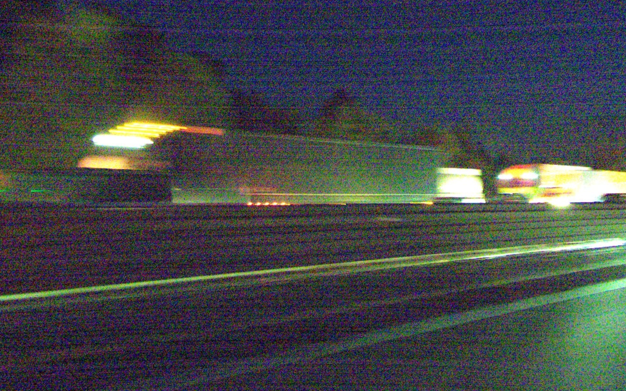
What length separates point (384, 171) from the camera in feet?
70.0

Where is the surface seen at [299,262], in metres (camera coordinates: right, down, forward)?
(-0.18, 0.83, 5.58)

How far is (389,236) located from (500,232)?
2.57 metres

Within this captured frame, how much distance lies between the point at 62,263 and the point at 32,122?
25.2m

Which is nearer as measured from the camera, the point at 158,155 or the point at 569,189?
the point at 158,155

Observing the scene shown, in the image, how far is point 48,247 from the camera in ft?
13.5

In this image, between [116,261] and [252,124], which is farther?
[252,124]

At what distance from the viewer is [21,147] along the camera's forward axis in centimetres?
2560

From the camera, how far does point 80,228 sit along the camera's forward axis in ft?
13.8

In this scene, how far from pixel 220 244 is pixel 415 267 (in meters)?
3.91

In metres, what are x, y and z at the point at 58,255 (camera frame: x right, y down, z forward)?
(-2.45, 0.56, 4.14)

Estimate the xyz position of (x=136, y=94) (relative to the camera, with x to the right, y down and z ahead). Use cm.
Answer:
(-1204, -667, 2932)

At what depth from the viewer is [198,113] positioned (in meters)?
28.6

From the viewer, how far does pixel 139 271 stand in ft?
14.8

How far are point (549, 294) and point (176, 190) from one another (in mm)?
6849

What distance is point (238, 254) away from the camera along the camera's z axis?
5.15 m

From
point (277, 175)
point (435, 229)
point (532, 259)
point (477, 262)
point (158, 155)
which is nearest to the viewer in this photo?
point (435, 229)

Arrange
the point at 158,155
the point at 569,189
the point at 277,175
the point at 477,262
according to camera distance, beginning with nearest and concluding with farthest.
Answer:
the point at 477,262 < the point at 158,155 < the point at 277,175 < the point at 569,189

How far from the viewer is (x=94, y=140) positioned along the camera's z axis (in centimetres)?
2704

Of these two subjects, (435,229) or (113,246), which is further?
(435,229)

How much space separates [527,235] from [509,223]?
2.31ft

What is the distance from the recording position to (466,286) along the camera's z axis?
6.56 m

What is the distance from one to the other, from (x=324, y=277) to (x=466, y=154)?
43.2m
